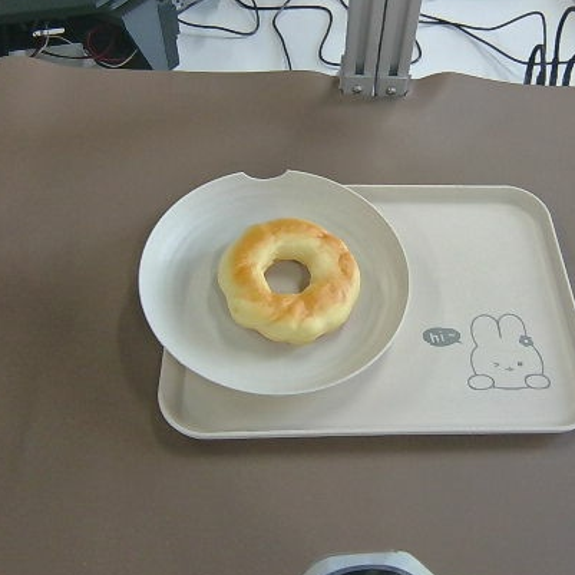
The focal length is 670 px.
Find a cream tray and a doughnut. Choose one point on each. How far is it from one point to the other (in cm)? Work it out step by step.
Cream tray: pixel (488, 354), depth ≈ 49.3 cm
Doughnut: pixel (293, 319), depth ≈ 46.9 cm
Offset across the image ≈ 14.6 cm
Depth offset = 49.3 - 46.9 = 2.4 cm
Total distance = sqrt(offset across the image^2 + depth offset^2) = sqrt(14.6^2 + 2.4^2) = 14.8 cm
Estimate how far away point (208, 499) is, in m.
0.429
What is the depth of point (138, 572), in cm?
40.3
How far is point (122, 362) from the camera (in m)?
0.483
